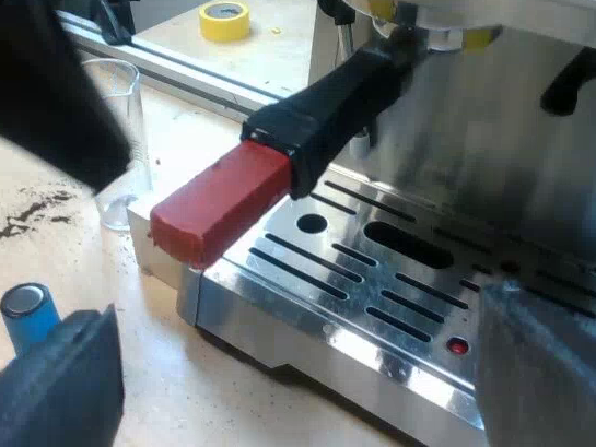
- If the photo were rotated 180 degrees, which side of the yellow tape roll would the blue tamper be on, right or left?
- Right.
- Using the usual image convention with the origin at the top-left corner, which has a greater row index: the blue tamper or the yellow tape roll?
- The blue tamper.
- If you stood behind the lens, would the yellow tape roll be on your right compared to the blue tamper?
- Yes.
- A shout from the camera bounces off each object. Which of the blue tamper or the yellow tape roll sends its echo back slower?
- The yellow tape roll.
